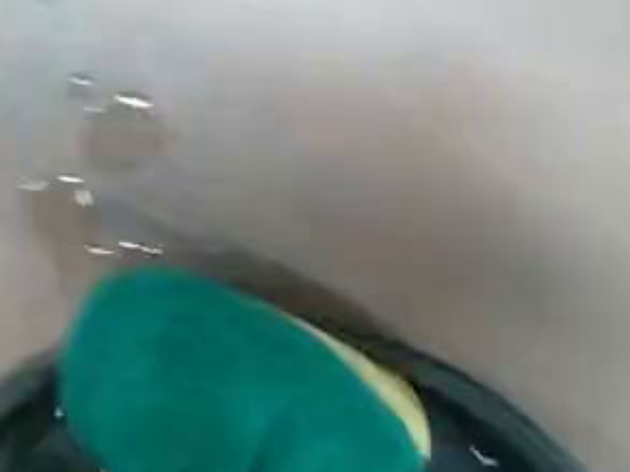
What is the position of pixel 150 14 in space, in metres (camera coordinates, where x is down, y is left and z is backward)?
(-0.044, 0.033, -0.166)

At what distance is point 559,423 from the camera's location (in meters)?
0.182

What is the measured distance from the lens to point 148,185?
0.173 metres

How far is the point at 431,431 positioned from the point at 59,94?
104mm

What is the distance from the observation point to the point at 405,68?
0.168m

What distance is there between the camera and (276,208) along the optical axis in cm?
17.4

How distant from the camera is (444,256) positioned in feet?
0.575

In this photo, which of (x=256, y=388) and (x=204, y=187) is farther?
(x=204, y=187)

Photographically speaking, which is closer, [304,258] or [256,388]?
[256,388]

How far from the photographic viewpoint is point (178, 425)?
134 mm

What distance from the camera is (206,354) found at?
0.139m

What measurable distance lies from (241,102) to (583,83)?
6.6 centimetres

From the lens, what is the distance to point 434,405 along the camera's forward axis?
17.3 centimetres

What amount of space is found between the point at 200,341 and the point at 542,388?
7.9 cm

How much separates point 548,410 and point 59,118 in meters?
0.119

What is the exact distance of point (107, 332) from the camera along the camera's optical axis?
139 mm

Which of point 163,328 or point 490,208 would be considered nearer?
point 163,328

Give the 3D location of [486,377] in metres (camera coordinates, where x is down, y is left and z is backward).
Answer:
(0.030, -0.035, -0.180)

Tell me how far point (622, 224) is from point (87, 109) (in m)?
0.110

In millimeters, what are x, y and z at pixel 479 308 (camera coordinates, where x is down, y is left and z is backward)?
(15, -33, -177)

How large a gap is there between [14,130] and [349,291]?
0.256 feet
